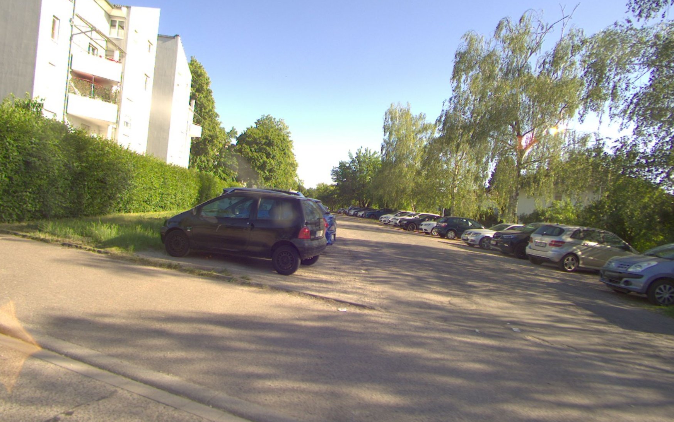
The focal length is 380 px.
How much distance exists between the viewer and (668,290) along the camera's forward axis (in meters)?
8.11

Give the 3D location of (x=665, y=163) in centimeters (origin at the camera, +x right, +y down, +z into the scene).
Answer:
(930, -128, 1104)

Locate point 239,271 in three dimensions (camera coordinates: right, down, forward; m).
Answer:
(-1.78, 1.06, 6.89)

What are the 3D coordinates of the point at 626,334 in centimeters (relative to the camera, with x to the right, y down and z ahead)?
(425, 175, 567)

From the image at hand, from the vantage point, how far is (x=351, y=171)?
2840 inches

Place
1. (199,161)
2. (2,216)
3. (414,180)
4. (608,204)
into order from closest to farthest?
(2,216) → (608,204) → (414,180) → (199,161)

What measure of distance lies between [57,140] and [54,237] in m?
4.20

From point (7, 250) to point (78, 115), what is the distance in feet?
73.6

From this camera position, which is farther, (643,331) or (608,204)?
(608,204)

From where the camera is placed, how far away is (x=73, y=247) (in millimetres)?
7475

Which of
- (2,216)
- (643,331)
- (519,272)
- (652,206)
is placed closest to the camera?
(643,331)

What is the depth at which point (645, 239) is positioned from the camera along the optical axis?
52.2 ft

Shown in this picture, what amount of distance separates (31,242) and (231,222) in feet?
13.5

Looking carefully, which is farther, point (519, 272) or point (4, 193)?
point (519, 272)

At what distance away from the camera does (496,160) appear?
2569 centimetres

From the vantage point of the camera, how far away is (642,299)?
8734 mm

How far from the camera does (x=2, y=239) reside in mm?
7514

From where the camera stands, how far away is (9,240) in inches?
298

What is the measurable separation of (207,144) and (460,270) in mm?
53282

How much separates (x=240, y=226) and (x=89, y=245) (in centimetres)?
321

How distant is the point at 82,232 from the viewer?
8326 mm

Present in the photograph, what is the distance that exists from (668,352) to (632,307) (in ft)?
10.2

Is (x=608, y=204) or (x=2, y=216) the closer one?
(x=2, y=216)
